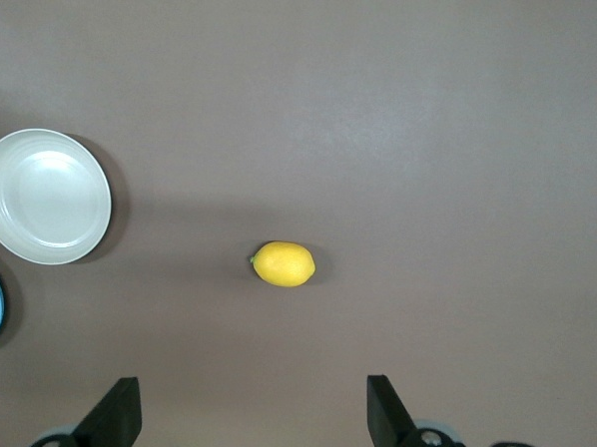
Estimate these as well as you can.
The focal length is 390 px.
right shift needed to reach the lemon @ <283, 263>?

yes

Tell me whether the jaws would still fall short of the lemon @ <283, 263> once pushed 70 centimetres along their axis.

no

